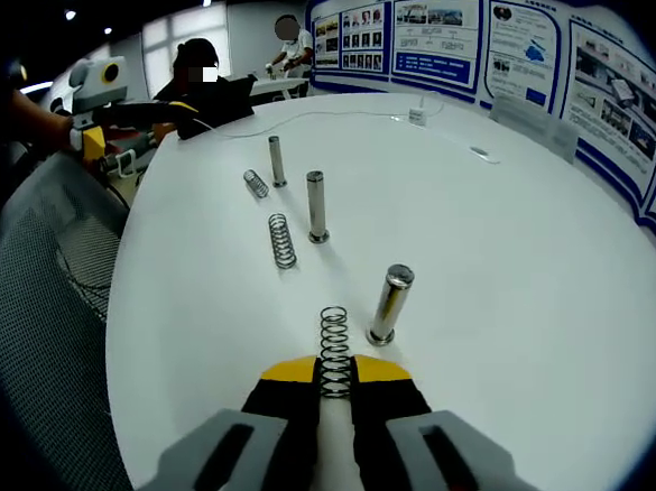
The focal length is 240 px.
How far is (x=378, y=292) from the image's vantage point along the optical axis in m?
0.154

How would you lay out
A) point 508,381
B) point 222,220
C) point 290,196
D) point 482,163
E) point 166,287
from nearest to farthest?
point 508,381, point 166,287, point 222,220, point 290,196, point 482,163

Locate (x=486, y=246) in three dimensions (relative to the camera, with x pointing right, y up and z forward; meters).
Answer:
(0.144, 0.000, 0.182)

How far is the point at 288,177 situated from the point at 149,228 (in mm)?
181

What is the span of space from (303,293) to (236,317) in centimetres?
4.8

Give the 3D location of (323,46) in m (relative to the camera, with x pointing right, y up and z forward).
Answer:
(-0.120, 3.441, 3.014)

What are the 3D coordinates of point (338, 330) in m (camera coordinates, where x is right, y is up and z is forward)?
(0.006, -0.050, 0.135)

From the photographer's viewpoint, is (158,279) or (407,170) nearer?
(158,279)

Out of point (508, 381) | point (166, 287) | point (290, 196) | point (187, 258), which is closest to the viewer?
point (508, 381)

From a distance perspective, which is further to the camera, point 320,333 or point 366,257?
point 366,257

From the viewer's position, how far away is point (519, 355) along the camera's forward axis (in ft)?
0.347

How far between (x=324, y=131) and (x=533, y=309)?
0.425 metres

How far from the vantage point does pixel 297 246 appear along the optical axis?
0.188 meters

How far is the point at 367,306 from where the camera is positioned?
0.146 m

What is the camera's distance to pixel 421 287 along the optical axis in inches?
6.08

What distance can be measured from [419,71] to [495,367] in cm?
279.6

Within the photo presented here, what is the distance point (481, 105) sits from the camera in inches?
60.05

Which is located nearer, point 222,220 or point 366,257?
point 366,257

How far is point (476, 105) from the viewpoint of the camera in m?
1.580

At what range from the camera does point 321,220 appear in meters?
0.178

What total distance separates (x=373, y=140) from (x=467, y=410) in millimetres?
389

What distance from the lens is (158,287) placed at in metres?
0.157

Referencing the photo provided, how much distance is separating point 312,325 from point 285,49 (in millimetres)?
2966
